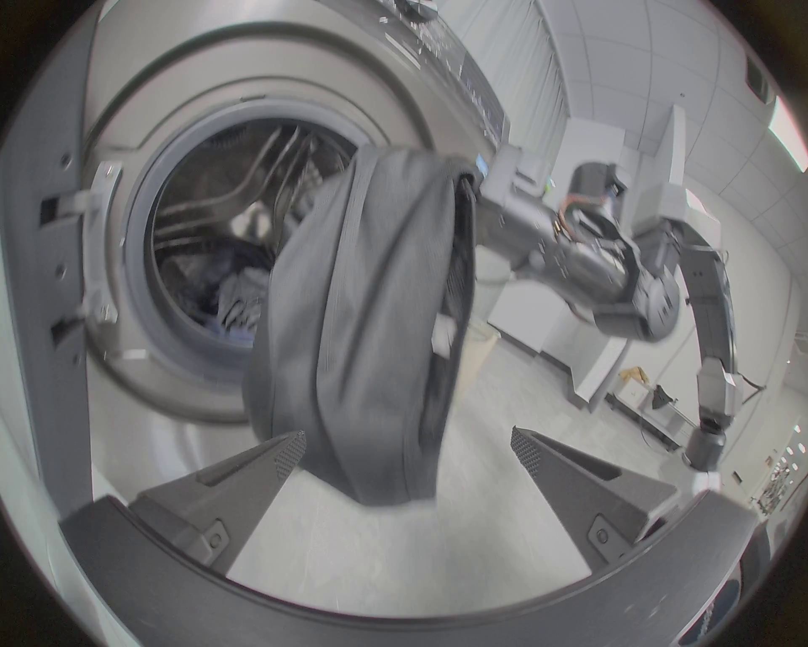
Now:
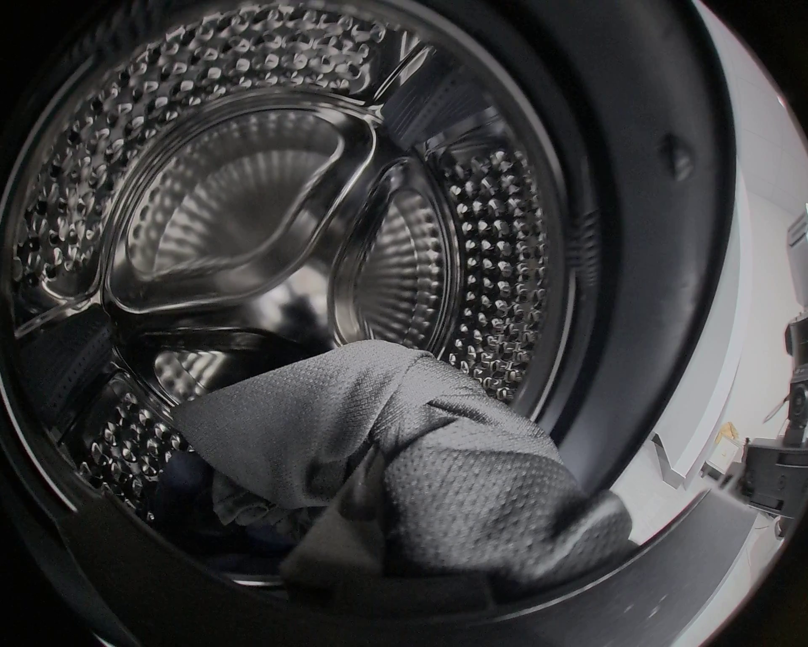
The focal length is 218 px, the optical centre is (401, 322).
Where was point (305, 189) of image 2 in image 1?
[257, 160]
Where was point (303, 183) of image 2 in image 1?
[256, 157]
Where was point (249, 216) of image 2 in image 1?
[227, 177]
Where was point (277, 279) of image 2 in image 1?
[243, 211]
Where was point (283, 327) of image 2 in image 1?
[246, 237]
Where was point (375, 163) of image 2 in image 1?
[297, 142]
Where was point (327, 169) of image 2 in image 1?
[269, 148]
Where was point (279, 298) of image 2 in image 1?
[244, 221]
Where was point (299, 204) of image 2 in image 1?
[254, 169]
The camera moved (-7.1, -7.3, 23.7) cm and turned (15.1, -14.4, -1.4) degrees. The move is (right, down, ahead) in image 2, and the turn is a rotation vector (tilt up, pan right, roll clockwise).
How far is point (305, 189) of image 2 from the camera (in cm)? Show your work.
Same point in image 1: (257, 160)
Lens distortion: too large to triangulate
Estimated depth ≈ 20.3 cm
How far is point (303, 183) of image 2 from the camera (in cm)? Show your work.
Same point in image 1: (256, 157)
Lens distortion: too large to triangulate
Estimated depth ≈ 20.2 cm
